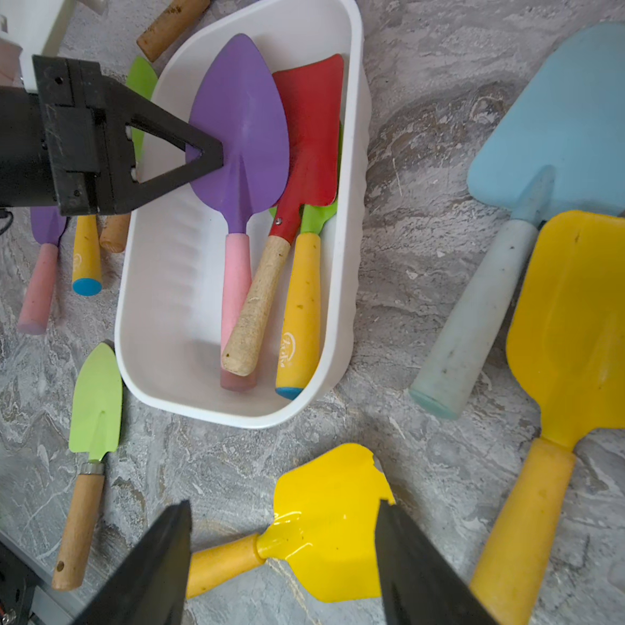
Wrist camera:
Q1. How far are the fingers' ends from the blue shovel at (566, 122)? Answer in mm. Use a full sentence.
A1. Measured at the fingertips, my distance to the blue shovel at (566, 122) is 227 millimeters.

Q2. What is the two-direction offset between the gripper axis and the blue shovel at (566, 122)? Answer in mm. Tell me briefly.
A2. Go 145 millimeters to the right and 89 millimeters up.

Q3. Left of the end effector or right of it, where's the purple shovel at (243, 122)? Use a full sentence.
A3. With the gripper as reference, the purple shovel at (243, 122) sits to the left.

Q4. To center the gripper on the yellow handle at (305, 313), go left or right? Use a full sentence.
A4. To grasp the yellow handle at (305, 313), the jaws have to slide right.

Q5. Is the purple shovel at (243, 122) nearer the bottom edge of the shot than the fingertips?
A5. No.

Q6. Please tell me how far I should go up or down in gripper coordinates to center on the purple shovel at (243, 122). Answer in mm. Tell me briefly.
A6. Move 89 millimeters up.

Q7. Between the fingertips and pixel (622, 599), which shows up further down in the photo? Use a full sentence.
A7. Pixel (622, 599) is further down in the photo.

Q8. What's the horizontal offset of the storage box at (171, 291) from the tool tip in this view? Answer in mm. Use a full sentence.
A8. Measured sideways from the fingers, the position of the storage box at (171, 291) is 93 millimeters to the left.

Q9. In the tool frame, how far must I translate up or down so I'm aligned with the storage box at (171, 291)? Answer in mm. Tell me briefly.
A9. Shift 22 millimeters down.

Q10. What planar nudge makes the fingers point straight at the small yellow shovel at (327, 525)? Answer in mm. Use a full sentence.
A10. Centering the claw on the small yellow shovel at (327, 525) means moving it 24 millimeters to the right and 117 millimeters down.

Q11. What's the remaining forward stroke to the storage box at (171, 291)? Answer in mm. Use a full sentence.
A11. The forward distance from the fingertips along the gripper's pointing direction to the storage box at (171, 291) is 201 millimeters.

